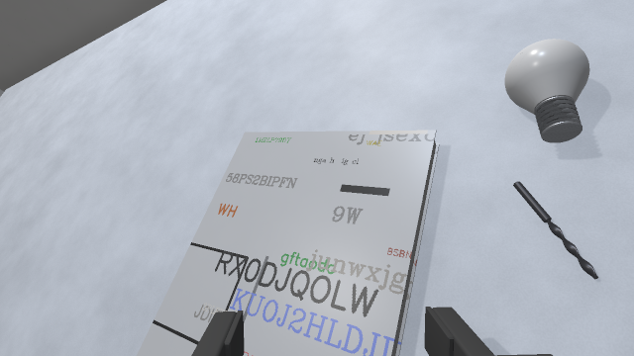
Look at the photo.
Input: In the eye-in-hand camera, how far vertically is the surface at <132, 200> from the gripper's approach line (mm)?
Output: 21 up
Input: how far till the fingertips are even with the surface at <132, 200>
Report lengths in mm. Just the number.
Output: 195
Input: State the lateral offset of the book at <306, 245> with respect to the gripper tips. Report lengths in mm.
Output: 12 left
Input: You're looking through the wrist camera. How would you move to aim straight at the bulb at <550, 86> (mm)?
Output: 108 right and 102 up
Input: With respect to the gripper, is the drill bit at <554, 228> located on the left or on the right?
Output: right
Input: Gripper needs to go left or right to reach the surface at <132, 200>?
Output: left
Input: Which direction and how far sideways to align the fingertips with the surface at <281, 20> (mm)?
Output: 40 left
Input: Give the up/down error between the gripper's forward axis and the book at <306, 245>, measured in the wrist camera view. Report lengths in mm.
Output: 15 up
